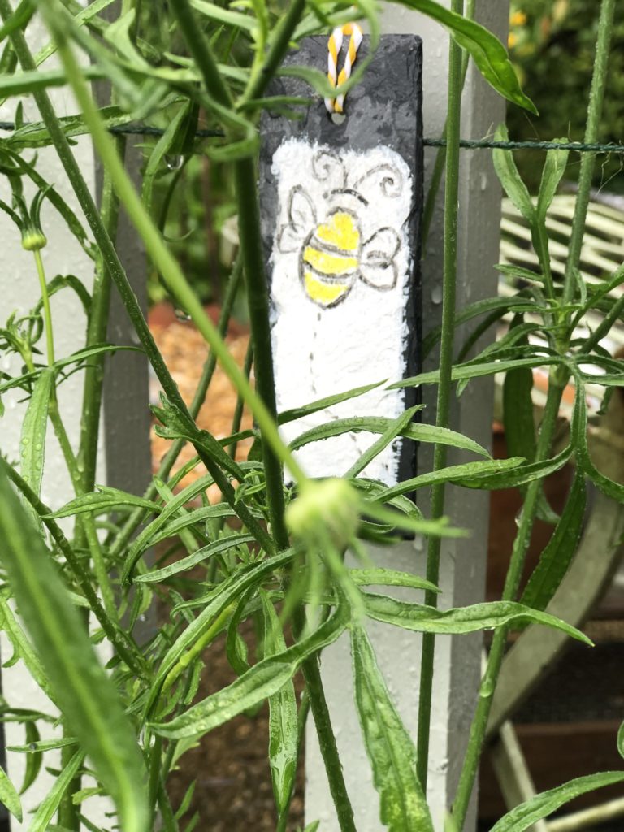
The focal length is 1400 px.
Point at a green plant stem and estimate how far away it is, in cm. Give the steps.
Position in the image: (547, 425)
Edges: (459, 827), (611, 0)
Size in pixels = sqrt((611 - 459)**2 + (827 - 0)**2) = 841 px
Physical size ~ 32.9 cm
Distance = focal length * physical size / size in pixels = 1400 * 32.9 / 841 = 54.8 cm
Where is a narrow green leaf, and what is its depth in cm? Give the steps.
Position in the image: (461, 616)
Edges: (367, 611), (590, 640)
Size in pixels = sqrt((590 - 367)**2 + (640 - 611)**2) = 225 px
Physical size ~ 6.7 cm
Distance = focal length * physical size / size in pixels = 1400 * 6.7 / 225 = 41.7 cm
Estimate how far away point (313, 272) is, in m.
0.580
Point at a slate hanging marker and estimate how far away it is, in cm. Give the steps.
Position in the image: (346, 251)
Edges: (340, 474), (346, 38)
Size in pixels = sqrt((346 - 340)**2 + (474 - 38)**2) = 436 px
Physical size ~ 17.9 cm
Distance = focal length * physical size / size in pixels = 1400 * 17.9 / 436 = 57.5 cm
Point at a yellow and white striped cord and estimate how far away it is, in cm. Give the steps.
Position in the image: (348, 61)
Edges: (332, 111), (348, 23)
Size in pixels = sqrt((348 - 332)**2 + (111 - 23)**2) = 89 px
Physical size ~ 3.5 cm
Distance = focal length * physical size / size in pixels = 1400 * 3.5 / 89 = 55.1 cm
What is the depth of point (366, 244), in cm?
57.1
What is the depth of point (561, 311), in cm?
53.8
